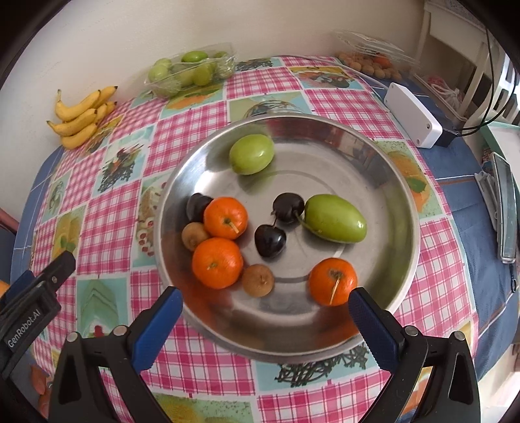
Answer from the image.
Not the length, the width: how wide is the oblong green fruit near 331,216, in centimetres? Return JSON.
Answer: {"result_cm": 3.4}
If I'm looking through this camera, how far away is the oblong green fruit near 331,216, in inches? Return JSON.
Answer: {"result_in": 5.7}
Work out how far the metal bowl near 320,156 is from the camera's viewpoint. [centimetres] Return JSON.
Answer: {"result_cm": 20.3}
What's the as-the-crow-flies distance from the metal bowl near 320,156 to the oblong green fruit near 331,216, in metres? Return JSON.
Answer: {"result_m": 0.092}
